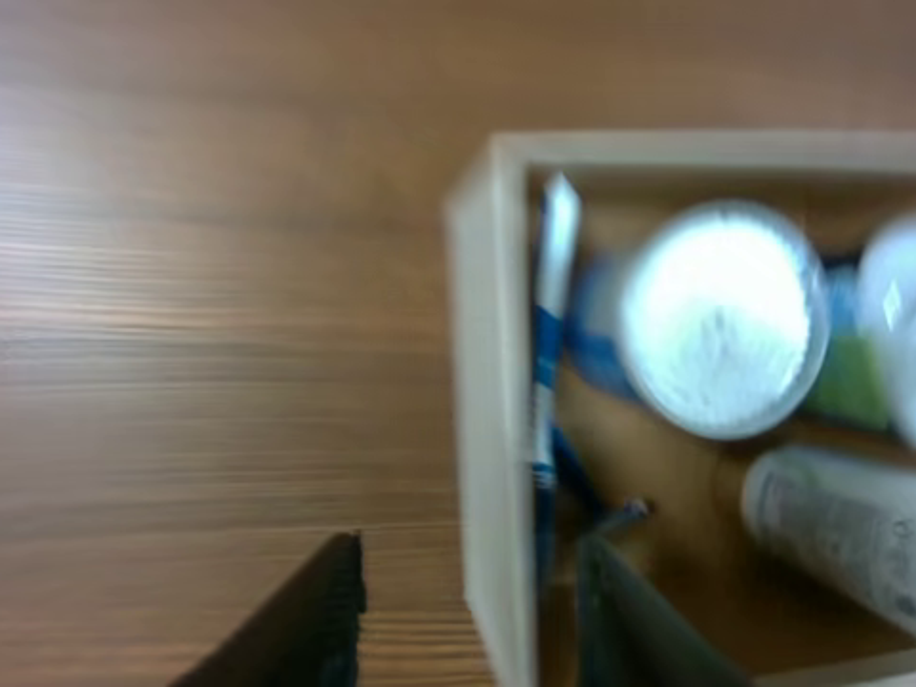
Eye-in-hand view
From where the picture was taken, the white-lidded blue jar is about 220 millimeters away.
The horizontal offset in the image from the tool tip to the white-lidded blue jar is 80 millimeters to the right.
